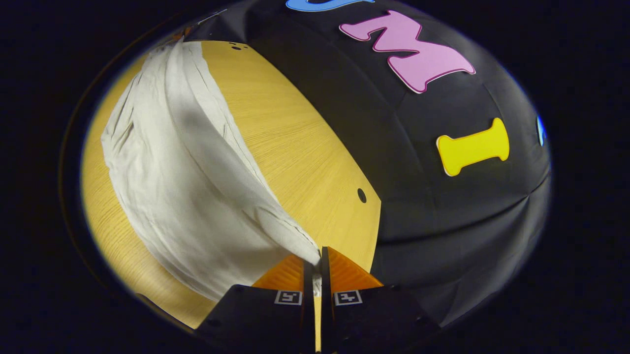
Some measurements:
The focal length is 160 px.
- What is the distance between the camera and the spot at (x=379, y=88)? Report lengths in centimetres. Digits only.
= 37.6
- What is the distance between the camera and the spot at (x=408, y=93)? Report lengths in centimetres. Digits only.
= 34.0
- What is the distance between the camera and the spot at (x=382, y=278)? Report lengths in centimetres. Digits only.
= 49.4
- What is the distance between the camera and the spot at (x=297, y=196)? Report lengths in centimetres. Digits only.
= 30.2
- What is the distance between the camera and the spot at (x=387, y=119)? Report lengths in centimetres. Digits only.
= 43.5
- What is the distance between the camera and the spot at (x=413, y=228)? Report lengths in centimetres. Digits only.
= 52.3
